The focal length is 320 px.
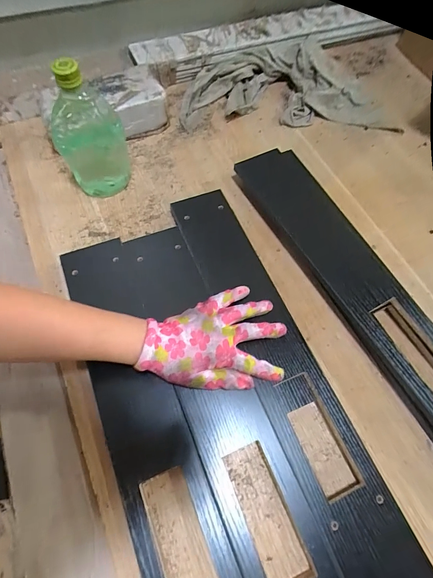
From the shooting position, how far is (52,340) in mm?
315

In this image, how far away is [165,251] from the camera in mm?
455

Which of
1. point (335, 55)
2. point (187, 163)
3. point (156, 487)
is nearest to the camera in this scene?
point (156, 487)

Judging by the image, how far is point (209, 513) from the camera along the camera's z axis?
32.3cm

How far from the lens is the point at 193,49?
60.0 centimetres

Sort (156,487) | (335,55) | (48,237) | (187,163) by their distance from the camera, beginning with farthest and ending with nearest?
(335,55) > (187,163) > (48,237) > (156,487)

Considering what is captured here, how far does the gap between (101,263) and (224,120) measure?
0.36 m

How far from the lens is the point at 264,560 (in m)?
0.33

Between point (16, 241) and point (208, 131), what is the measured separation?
1.234 feet

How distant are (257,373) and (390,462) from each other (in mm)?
185

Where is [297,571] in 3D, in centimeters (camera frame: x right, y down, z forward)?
(8.2, 28.7, 32.6)

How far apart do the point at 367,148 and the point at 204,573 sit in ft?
2.22

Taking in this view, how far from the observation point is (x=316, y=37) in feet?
2.15

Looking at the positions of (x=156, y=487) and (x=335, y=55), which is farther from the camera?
(x=335, y=55)

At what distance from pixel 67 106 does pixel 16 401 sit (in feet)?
1.23

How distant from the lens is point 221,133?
1.930 feet

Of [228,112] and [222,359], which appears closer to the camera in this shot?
[222,359]

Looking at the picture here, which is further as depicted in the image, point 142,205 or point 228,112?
point 228,112

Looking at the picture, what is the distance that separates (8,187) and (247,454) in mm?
551

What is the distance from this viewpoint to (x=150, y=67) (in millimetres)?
595

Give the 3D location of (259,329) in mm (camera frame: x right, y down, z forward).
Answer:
(52, 50, 391)

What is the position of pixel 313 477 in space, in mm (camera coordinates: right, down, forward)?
(104, 203, 344)

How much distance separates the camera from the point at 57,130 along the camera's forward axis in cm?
42.3
